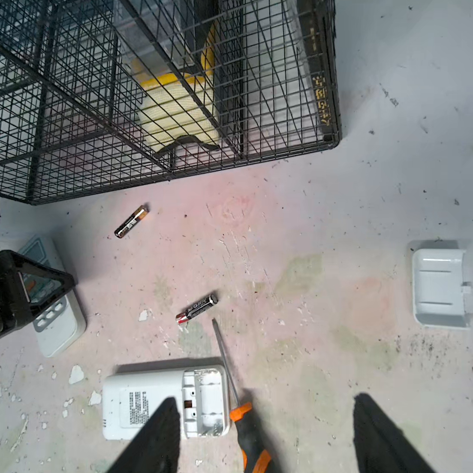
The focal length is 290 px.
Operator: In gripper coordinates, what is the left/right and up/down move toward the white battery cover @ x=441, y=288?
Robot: 0.141 m to the right, 0.042 m down
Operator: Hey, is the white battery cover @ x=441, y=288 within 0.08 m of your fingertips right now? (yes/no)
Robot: no
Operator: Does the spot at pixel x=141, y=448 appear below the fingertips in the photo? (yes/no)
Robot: yes
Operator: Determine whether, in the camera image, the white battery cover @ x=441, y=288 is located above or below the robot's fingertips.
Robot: above
